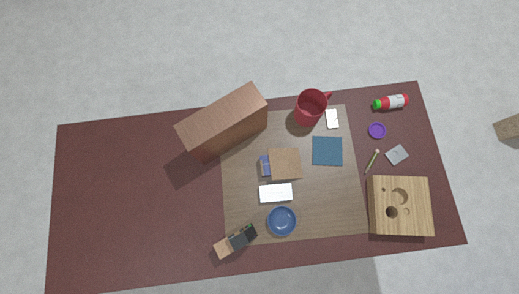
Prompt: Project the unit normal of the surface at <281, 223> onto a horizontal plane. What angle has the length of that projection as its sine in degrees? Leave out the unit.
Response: 0

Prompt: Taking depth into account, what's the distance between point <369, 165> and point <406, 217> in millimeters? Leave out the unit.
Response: 178

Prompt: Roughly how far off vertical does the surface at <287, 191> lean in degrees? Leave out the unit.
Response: 90

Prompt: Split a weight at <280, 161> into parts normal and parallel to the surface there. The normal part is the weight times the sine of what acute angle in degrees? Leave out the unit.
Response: 67

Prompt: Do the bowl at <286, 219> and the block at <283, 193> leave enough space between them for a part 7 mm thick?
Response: Yes.

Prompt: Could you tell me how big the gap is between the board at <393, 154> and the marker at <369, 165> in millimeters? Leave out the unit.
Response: 17

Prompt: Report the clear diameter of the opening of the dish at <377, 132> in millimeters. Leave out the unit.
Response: 48

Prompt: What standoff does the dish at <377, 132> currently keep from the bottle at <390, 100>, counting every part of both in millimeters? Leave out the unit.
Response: 42

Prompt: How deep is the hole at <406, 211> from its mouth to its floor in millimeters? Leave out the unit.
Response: 6

